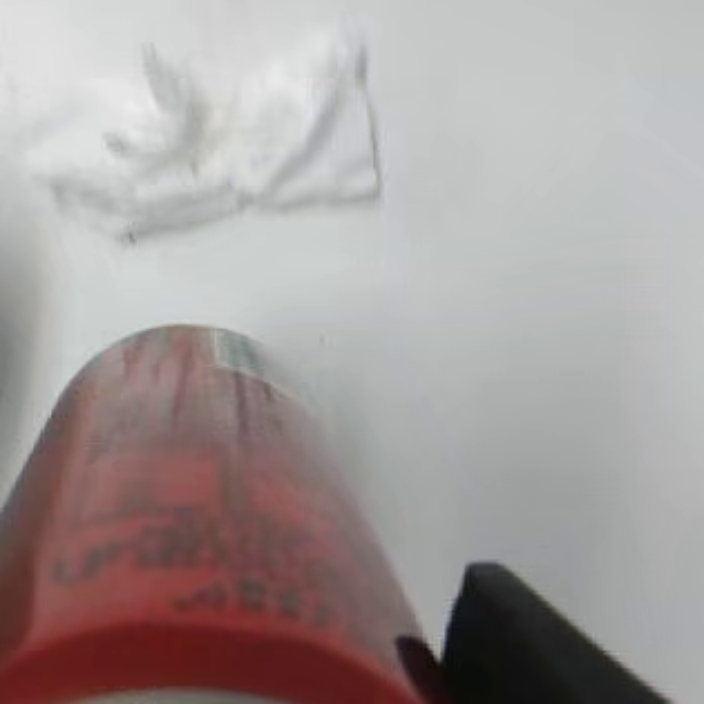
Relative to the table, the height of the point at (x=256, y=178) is 2.1cm.
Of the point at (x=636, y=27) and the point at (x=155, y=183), the point at (x=636, y=27) is lower.
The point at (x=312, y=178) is 1.7cm above the table.
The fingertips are 22.4cm off the table.
